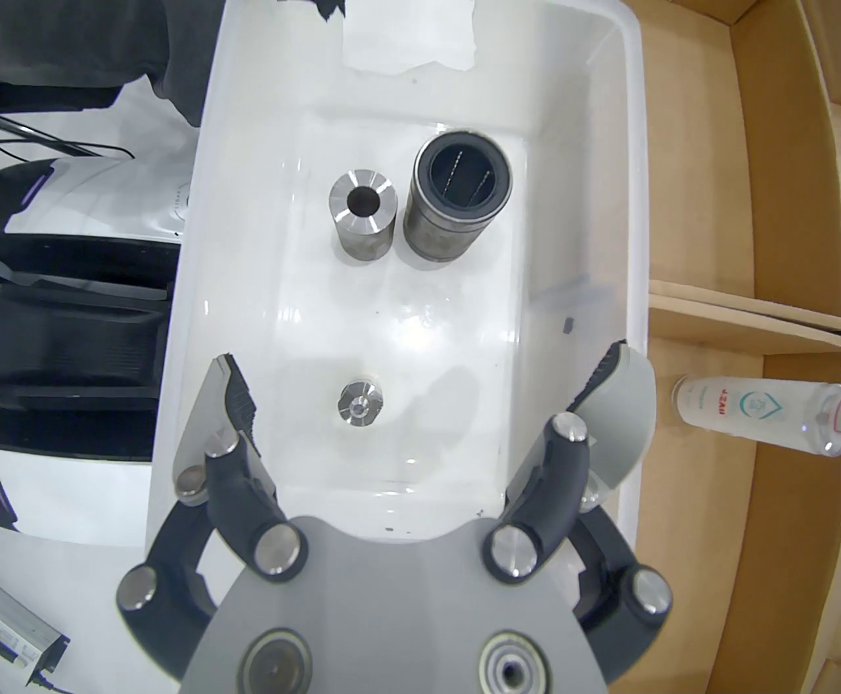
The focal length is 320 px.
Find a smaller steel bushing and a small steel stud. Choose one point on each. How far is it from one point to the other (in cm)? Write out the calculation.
Smaller steel bushing: at (364, 213), depth ≈ 18.1 cm
Small steel stud: at (359, 401), depth ≈ 16.6 cm
Offset in the image plane ≈ 10.5 cm
Depth offset = 18.1 - 16.6 = 1.5 cm
Straight-line distance = √(offset in the image plane² + depth offset²) = √(10.5² + 1.5²) = 10.6 cm
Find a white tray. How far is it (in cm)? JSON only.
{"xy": [631, 197], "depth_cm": 13.7}
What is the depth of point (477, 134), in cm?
16.0
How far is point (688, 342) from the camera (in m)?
0.233
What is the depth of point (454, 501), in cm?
21.9
